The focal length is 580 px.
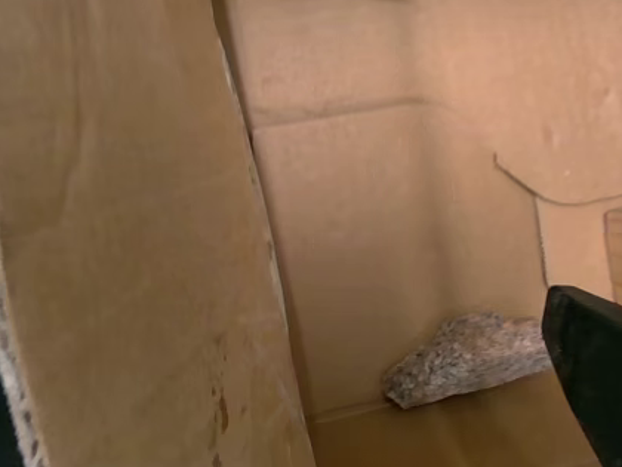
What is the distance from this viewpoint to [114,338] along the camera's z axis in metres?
0.080

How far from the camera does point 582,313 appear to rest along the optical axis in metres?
0.097

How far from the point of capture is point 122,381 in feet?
0.263

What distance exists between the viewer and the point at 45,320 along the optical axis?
0.071 metres

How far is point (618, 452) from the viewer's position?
0.090 meters

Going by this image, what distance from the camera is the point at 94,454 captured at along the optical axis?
2.87 inches
